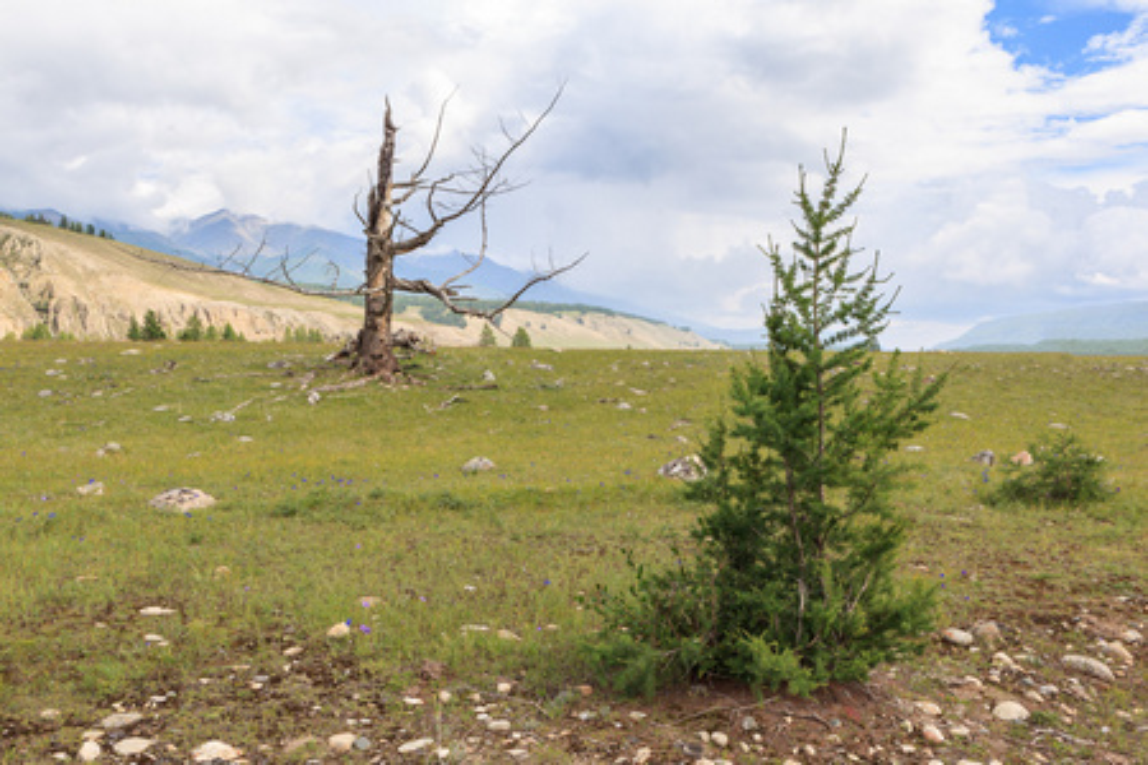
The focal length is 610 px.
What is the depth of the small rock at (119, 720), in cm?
485.5
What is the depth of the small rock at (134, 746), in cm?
450.4
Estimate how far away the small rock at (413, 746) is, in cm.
456.2
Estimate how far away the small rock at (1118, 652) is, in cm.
631.2
